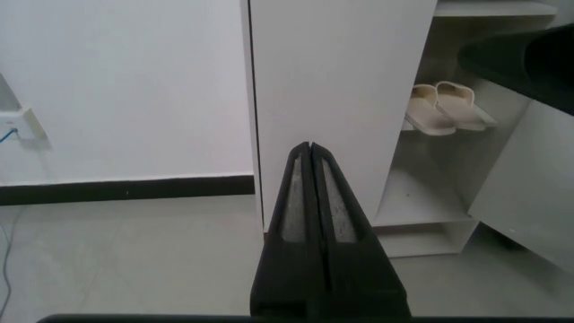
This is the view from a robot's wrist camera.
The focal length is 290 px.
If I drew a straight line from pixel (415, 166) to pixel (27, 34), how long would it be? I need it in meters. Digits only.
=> 0.921
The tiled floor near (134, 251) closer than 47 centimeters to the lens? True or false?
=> false
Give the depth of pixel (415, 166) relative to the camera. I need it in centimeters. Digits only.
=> 77.5
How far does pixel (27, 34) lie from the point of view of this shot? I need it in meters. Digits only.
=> 0.591
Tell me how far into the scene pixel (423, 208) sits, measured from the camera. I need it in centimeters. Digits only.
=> 67.1
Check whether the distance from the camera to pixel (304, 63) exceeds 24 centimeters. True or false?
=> true
